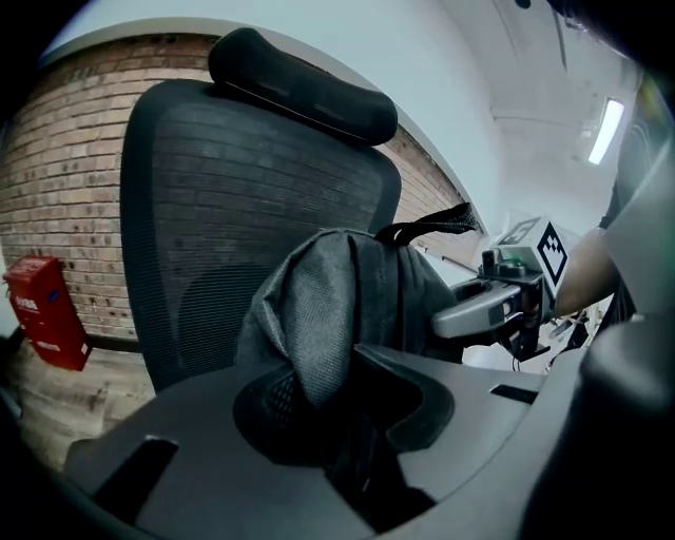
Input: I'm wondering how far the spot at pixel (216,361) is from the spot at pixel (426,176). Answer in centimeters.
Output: 142.6 cm
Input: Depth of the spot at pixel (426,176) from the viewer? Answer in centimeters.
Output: 98.9 cm
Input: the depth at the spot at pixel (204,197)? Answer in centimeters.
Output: 16.5 cm
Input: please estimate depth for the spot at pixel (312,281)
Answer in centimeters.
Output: 9.3 cm
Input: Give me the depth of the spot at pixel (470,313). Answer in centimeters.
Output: 10.7 cm
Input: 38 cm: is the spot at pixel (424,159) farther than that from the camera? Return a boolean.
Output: true
